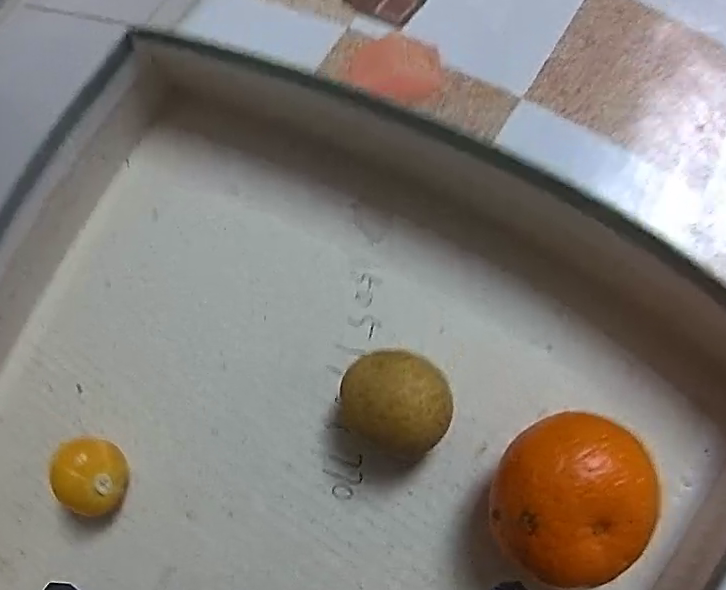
- longan position in the image: (x=395, y=406)
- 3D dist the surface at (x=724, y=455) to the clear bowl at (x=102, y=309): clear bowl not found
